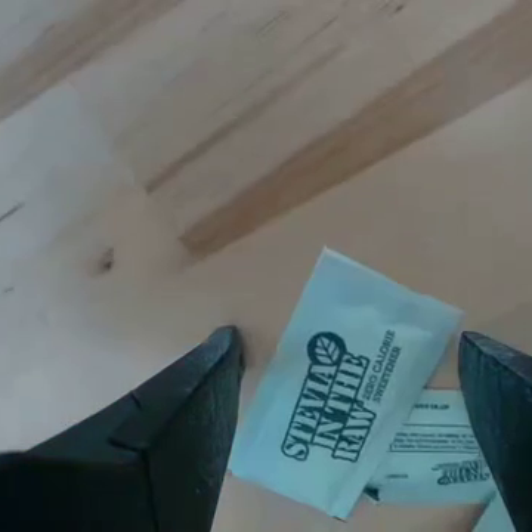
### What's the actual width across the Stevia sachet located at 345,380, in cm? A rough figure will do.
Approx. 4 centimetres.

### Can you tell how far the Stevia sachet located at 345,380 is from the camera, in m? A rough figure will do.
Approx. 0.11 metres.

